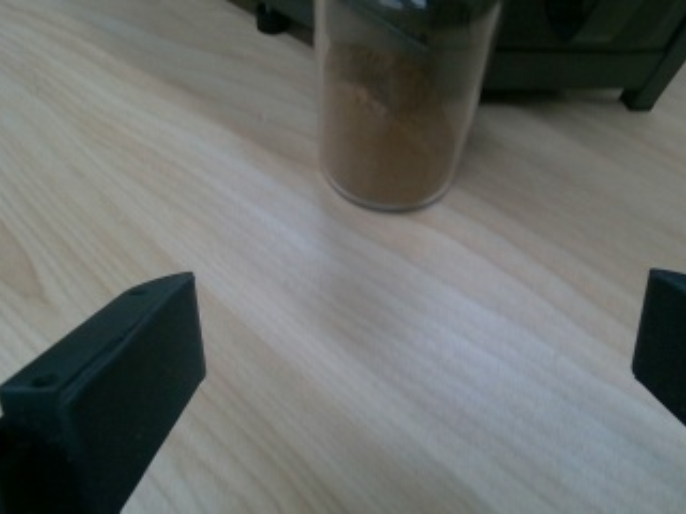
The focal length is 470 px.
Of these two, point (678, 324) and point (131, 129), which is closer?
point (678, 324)

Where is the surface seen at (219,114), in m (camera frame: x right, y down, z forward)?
(-0.051, -0.059, 0.197)

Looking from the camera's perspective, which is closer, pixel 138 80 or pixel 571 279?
pixel 571 279

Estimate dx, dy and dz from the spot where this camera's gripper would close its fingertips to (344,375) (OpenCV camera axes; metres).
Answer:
(-0.016, 0.029, 0.027)

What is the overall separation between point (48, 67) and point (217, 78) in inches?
2.81

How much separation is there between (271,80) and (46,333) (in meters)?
0.135

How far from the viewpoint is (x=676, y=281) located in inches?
2.98

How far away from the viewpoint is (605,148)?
0.201 metres

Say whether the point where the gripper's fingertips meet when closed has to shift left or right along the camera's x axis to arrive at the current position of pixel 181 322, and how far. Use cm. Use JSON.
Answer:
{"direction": "left", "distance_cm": 4.3}

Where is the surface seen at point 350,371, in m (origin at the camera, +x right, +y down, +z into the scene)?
(0.003, 0.034, 0.139)

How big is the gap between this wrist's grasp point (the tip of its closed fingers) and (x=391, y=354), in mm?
39

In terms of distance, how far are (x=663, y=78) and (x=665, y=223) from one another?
0.076 metres

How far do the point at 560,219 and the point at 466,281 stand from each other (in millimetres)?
51

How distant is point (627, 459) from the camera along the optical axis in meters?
0.129

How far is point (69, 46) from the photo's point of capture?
21.9 cm

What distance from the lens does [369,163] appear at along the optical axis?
0.160 metres

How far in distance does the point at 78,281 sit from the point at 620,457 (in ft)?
0.565

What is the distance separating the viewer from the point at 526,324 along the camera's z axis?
151 millimetres

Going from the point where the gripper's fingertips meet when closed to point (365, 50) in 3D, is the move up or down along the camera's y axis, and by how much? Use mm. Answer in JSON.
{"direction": "up", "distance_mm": 65}

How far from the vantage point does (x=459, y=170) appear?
187 mm

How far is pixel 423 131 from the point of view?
0.149 m

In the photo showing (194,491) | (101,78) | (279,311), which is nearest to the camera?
(194,491)

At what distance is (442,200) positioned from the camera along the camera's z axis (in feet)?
0.584

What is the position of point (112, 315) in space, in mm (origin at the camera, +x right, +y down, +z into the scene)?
(-34, 9, 72)

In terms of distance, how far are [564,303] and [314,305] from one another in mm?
86

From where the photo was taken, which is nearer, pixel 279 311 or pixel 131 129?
pixel 279 311

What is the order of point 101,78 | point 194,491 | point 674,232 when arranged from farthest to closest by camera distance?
point 101,78 > point 674,232 > point 194,491
